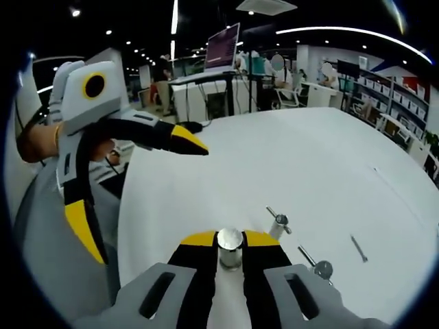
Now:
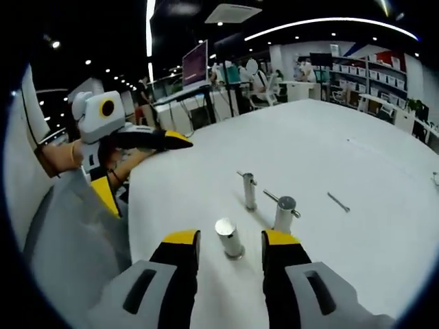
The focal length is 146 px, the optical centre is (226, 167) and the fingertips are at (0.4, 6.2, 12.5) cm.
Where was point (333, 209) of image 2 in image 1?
[354, 256]
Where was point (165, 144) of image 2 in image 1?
[170, 145]
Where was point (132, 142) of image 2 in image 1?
[127, 134]
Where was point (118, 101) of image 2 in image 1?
[113, 77]
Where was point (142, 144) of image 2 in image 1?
[140, 140]
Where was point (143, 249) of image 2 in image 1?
[133, 260]
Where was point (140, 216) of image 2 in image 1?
[133, 219]
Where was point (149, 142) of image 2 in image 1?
[149, 138]
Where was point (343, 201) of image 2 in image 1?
[363, 248]
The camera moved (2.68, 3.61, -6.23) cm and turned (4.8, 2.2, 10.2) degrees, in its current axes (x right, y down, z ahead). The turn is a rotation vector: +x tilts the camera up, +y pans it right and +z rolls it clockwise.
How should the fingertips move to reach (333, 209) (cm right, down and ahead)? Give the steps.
In image 1: (354, 256)
Lens distortion: too large to triangulate
Depth by eye ≈ 16.9 cm
Right of the camera ≈ 16.2 cm
Down from the camera ≈ 6.3 cm
From the fingertips = (right, down, depth) - fingertips = (16.2, 6.3, 16.9) - (0.4, 6.2, 12.5) = (15.8, 0.1, 4.4) cm
Between the fingers? no
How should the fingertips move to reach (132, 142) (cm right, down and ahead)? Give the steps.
In image 1: (127, 134)
Lens distortion: too large to triangulate
Depth by eye ≈ 18.5 cm
Right of the camera ≈ -14.4 cm
Down from the camera ≈ -3.8 cm
From the fingertips = (right, down, depth) - fingertips = (-14.4, -3.8, 18.5) - (0.4, 6.2, 12.5) = (-14.8, -10.0, 6.0) cm
Between the fingers? no
